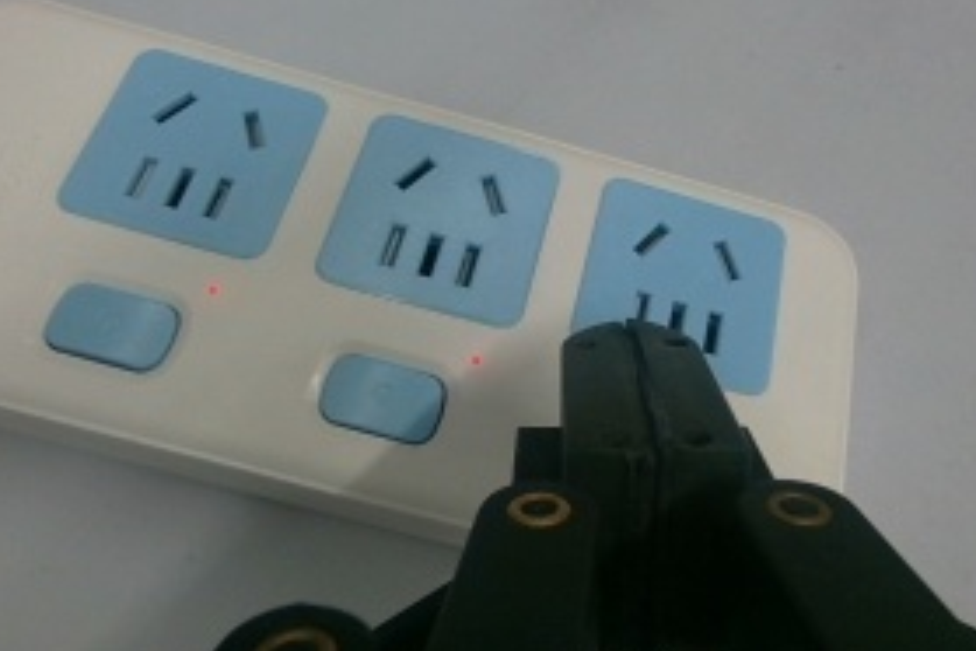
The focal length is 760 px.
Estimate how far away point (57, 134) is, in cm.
12.3
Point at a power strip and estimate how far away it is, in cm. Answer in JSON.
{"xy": [190, 257], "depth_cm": 11.9}
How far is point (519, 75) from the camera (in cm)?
17.9
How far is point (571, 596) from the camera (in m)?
0.06
